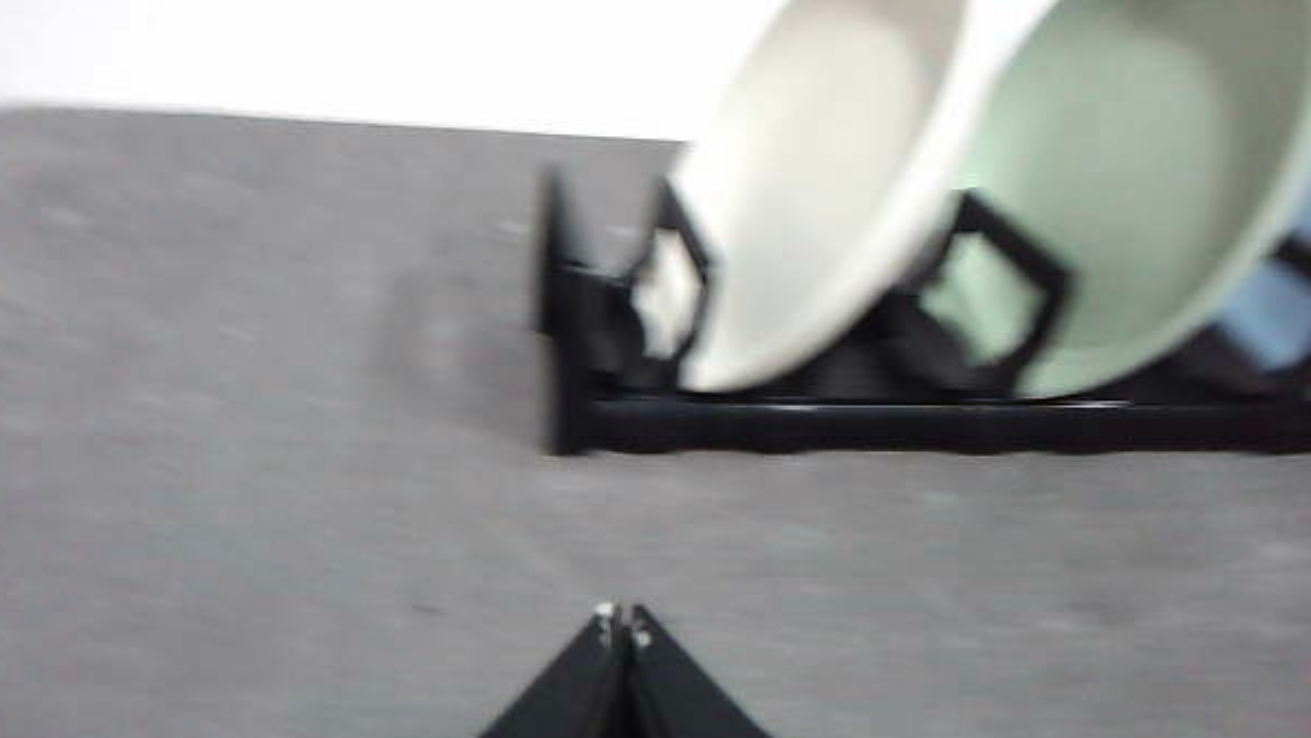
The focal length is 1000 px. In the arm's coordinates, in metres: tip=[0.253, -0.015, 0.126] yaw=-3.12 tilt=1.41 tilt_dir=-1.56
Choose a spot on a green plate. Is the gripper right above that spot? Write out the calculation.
Green plate: at (1146, 172)
Where the gripper would land: below the picture
Gap right in the picture: about 0.219 m
Gap up in the picture: about 0.317 m
Picture right, in the arm's axes = (cos(yaw), sin(yaw)) = (cos(-3.12), sin(-3.12)) = (-1.000, -0.022)
Picture up, in the arm's axes = (-sin(yaw), cos(yaw)) = (0.022, -1.000)
Move = gap right * picture right + gap up * picture up = 0.219 * (-1.000, -0.022) + 0.317 * (0.022, -1.000) = (-0.212, -0.322) m
Goal = tip + move = (0.253, -0.015) + (-0.212, -0.322) = (0.041, -0.337) m
Distance to move = sqrt((-0.212)^2 + (-0.322)^2) = 0.386 m
Lined up (within 0.02 m)? 0.386 >= 0.02, so no
